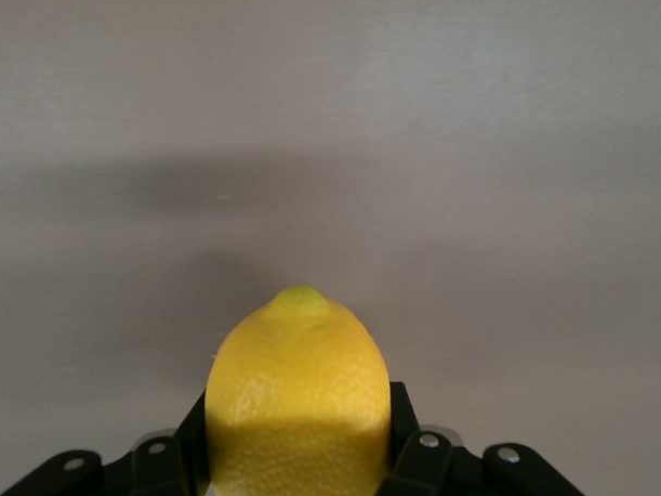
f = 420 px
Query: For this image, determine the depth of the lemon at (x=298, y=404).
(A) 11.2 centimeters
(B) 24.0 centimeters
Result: A
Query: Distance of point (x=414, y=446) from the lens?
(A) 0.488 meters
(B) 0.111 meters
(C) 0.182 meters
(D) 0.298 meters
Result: B
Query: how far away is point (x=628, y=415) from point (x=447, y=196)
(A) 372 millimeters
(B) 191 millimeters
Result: B
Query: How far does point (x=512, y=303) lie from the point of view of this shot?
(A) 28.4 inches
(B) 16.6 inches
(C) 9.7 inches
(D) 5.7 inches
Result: C
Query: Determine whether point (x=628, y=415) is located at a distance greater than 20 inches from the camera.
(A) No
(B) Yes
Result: A
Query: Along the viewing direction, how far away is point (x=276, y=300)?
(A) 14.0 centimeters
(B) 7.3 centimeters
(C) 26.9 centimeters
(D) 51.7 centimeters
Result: A
